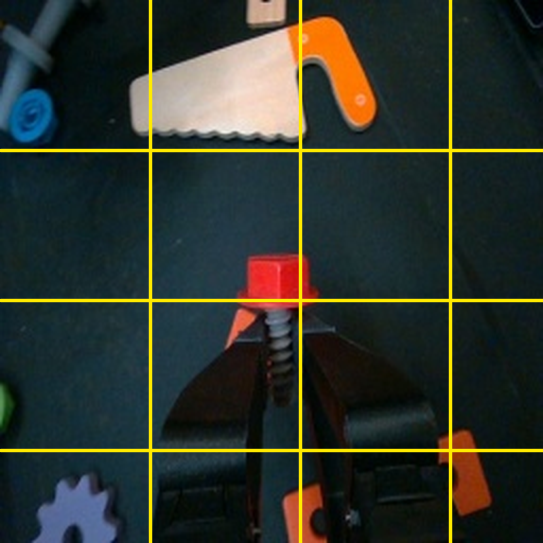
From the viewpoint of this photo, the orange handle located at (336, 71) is 8.1 inches away.
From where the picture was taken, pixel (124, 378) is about 7.6 inches away.
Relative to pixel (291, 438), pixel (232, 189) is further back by 1.1 inches.
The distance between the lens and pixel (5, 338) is 8.1 inches.
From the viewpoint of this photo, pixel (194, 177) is 8.3 inches away.
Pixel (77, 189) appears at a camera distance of 8.6 inches.
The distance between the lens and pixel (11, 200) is 8.8 inches.
